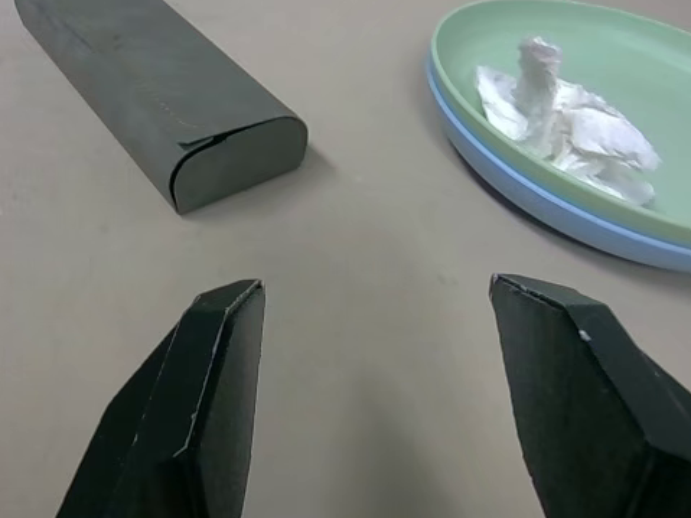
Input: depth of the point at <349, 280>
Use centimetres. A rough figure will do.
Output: 19 centimetres from the camera.
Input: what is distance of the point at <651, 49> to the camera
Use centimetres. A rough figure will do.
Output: The depth is 31 centimetres.
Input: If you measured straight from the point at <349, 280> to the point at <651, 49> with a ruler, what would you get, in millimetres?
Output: 234 millimetres
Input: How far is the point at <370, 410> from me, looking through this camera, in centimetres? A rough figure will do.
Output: Depth: 15 centimetres.
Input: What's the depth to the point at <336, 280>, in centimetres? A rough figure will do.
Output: Approximately 19 centimetres.
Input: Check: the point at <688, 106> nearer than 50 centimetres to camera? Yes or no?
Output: Yes.
